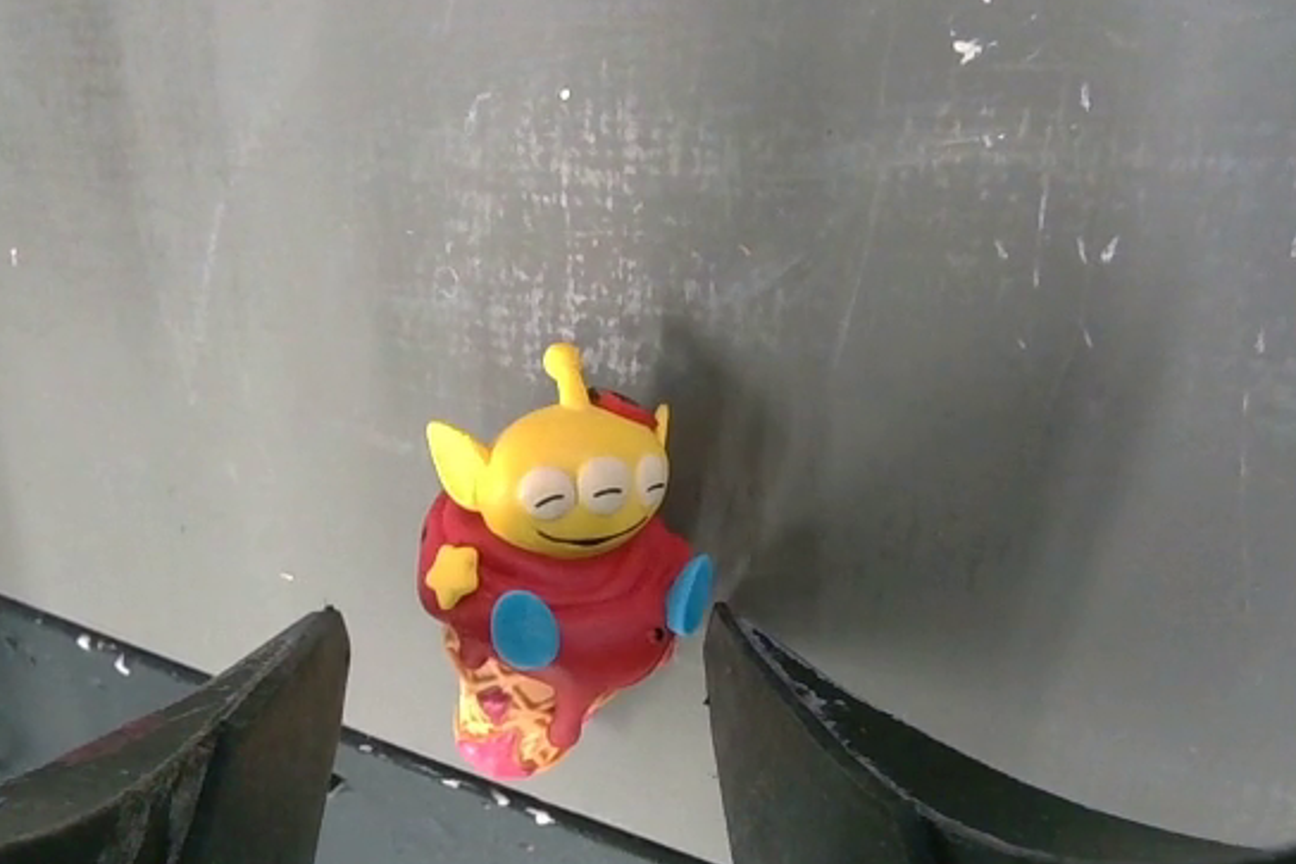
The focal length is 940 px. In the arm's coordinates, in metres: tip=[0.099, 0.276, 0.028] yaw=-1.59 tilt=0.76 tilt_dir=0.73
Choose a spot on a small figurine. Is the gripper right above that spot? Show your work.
Small figurine: pixel (563, 591)
Spot straight below the gripper: (526, 629)
Offset right in the picture ≈ 0.015 m
Offset up in the picture ≈ 0.016 m
Picture right, in the arm's axes = (cos(yaw), sin(yaw)) = (cos(-1.59), sin(-1.59)) = (-0.019, -1.000)
Picture up, in the arm's axes = (-sin(yaw), cos(yaw)) = (1.000, -0.019)
Move = offset right × picture right + offset up × picture up = 0.015 × (-0.019, -1.000) + 0.016 × (1.000, -0.019) = (0.016, -0.015) m
Goal = tip + move = (0.099, 0.276) + (0.016, -0.015) = (0.115, 0.261) m
Distance to move = √(0.016² + (-0.015)²) = 0.022 m
Lined up (within 0.02 m)? 0.022 ≥ 0.02, so no
